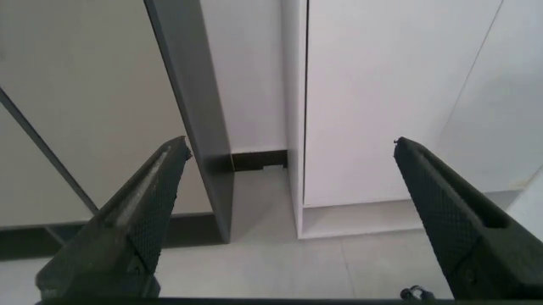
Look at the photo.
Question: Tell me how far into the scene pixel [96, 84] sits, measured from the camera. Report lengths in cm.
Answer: 39.3

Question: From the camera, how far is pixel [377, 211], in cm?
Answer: 68.1

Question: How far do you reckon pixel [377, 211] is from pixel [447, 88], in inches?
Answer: 13.9

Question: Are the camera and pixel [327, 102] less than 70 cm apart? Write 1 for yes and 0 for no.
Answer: 1

